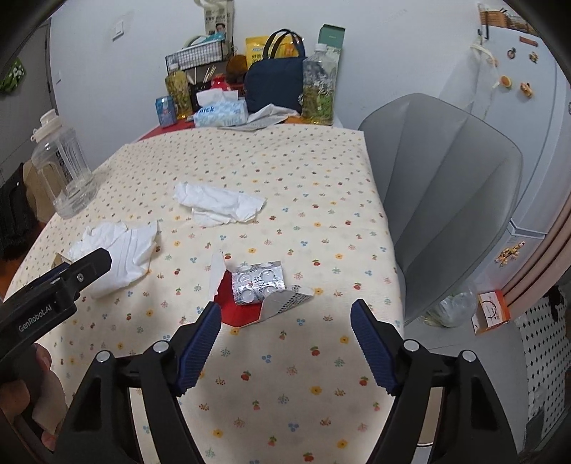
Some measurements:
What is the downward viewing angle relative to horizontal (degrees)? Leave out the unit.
45

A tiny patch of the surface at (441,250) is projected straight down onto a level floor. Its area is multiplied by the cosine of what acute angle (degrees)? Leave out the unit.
79

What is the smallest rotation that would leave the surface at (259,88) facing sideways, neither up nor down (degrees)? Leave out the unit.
12

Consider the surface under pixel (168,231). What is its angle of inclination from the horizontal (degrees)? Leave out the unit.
0

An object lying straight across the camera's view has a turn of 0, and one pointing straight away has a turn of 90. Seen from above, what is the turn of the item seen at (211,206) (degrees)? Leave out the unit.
8

